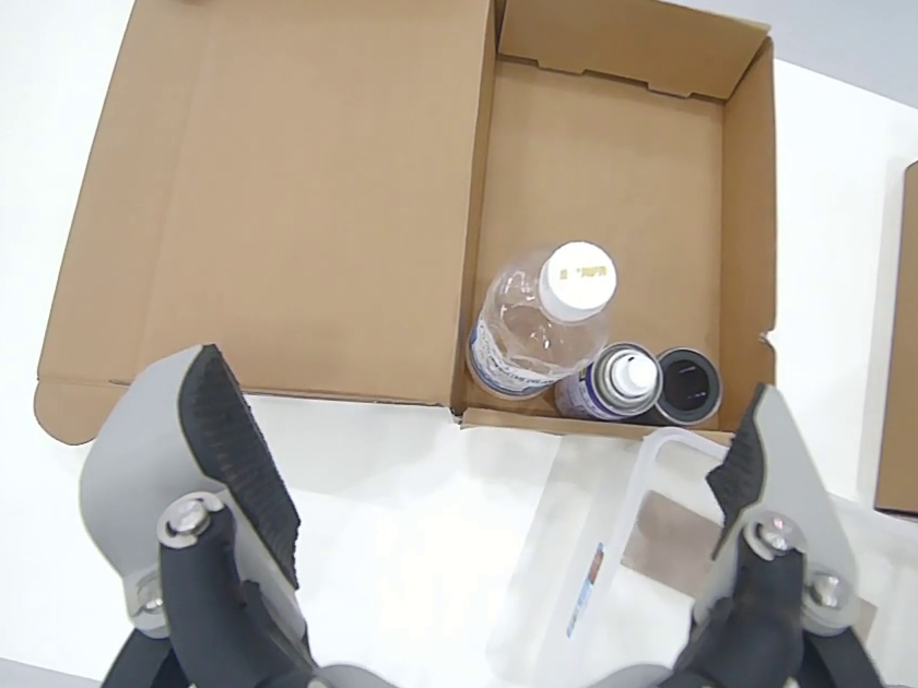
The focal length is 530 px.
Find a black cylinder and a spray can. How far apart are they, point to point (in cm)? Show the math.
Black cylinder: pixel (685, 389), depth ≈ 34.1 cm
Spray can: pixel (614, 384), depth ≈ 29.5 cm
Gap in the image plane ≈ 5.6 cm
Depth gap = 34.1 − 29.5 = 4.6 cm
Distance = √(gap in the image plane² + depth gap²) = √(5.6² + 4.6²) = 7.2 cm
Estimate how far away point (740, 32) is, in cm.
38.4
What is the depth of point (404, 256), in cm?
33.4
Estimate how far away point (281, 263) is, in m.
0.337
